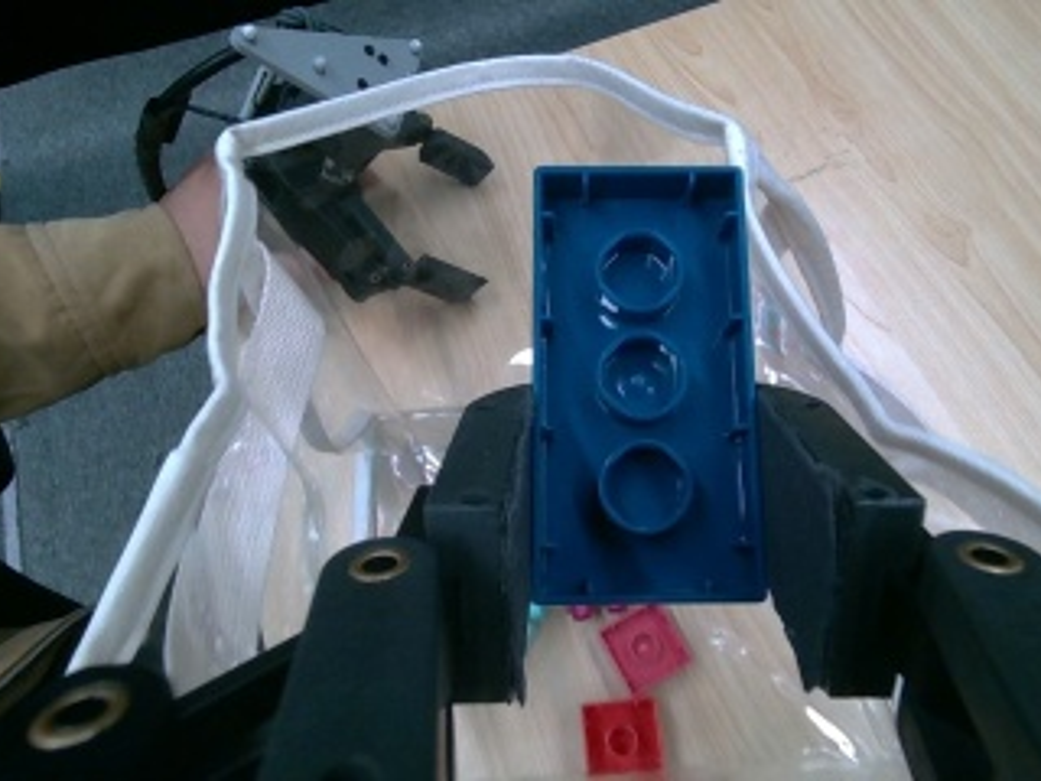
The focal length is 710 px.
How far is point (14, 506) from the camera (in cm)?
105.7
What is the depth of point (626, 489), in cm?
10.3
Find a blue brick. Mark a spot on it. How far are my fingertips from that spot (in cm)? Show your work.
Where the fingertips would meet: pixel (640, 431), depth ≈ 11.2 cm
Blue brick: pixel (645, 405), depth ≈ 10.8 cm
Ahead = object depth − fingertip depth = 10.8 − 11.2 = -0.4 cm
Right of the fingertips ≈ 0.1 cm
Down from the fingertips ≈ -0.4 cm
Distance = √(ahead² + right² + down²) = √((-0.4)² + 0.1² + (-0.4)²) = 0.6 cm
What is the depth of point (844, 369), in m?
0.159
